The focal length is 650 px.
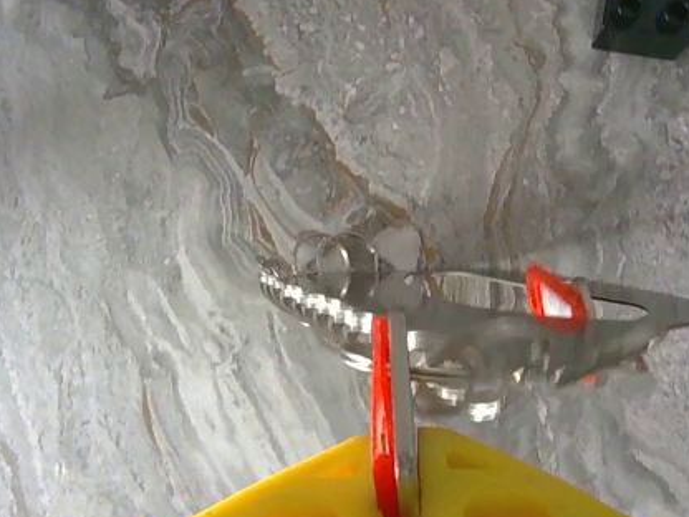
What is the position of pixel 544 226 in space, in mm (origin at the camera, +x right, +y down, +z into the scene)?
(73, -12, 233)

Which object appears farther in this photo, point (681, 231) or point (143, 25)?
point (143, 25)

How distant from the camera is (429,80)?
245 millimetres

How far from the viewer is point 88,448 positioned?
253 millimetres

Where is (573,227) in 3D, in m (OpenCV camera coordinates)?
(0.084, -0.011, 0.231)

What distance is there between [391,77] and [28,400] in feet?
0.613

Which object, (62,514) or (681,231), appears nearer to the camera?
(681,231)

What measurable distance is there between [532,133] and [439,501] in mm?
189

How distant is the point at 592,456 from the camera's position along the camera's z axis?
223mm

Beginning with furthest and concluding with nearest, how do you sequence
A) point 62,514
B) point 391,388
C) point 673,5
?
1. point 62,514
2. point 673,5
3. point 391,388

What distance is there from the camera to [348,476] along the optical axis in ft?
0.263

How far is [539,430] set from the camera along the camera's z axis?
8.93 inches

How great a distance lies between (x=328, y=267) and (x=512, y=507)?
17.6 cm

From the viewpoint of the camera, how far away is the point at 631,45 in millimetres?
228

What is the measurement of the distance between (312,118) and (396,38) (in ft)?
0.149

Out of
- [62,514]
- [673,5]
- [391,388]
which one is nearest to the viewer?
[391,388]

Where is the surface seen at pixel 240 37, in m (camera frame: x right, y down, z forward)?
(-0.041, -0.089, 0.259)

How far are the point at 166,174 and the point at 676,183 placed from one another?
0.194 metres

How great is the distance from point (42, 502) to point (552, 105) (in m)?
0.243

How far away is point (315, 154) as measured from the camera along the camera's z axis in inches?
9.83

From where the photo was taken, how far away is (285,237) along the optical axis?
0.248 metres

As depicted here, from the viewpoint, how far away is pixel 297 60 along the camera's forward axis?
10.02 inches

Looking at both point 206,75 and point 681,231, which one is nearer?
point 681,231
